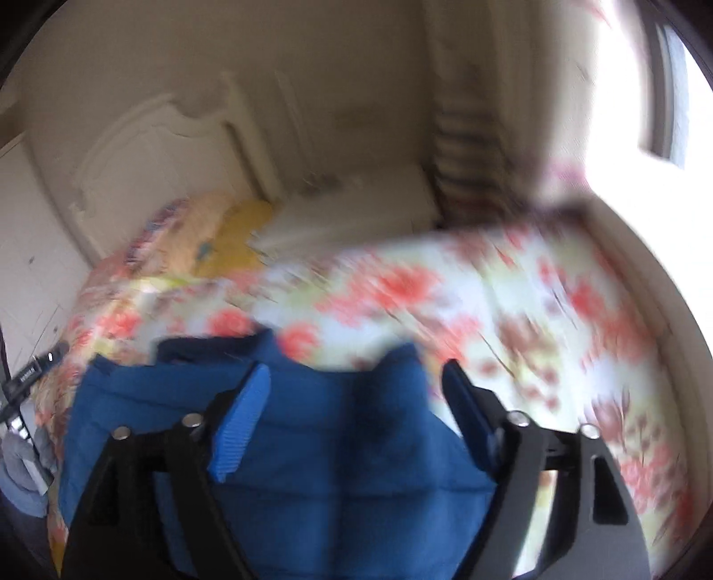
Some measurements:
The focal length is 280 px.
Quick one: depth of the spot at (327, 316) (metres)? Use a full sentence. -> The range from the camera to the spot at (327, 316) is 0.302 meters.
Is the spot at (215, 240) nearer the camera than the spot at (299, 374), or is it the reverse? Use a full sentence. -> Between the spot at (215, 240) and the spot at (299, 374), the lens is nearest to the spot at (299, 374).
Give me the depth of the spot at (286, 296). Use metres. Use a full sentence. -> Relative to the camera, the spot at (286, 296) sits at a depth of 0.346 meters.
How far is the spot at (506, 170) from me, looking through this camera (metres)? Use a full sentence. -> From the lens, the spot at (506, 170) is about 0.463 meters away.
Length of the straight line joining the spot at (506, 170) and the spot at (286, 296) (metres)? Use a full sentence. -> The 3D distance between the spot at (506, 170) and the spot at (286, 296) comes to 0.487 meters.
What's the range from the camera to the spot at (531, 499) (metres)? Use a full sentence. -> The spot at (531, 499) appears at a camera distance of 0.039 meters.
From the camera, how far is the spot at (475, 403) (metres)? Use a full sentence. -> From the look of it, the spot at (475, 403) is 0.080 meters from the camera.
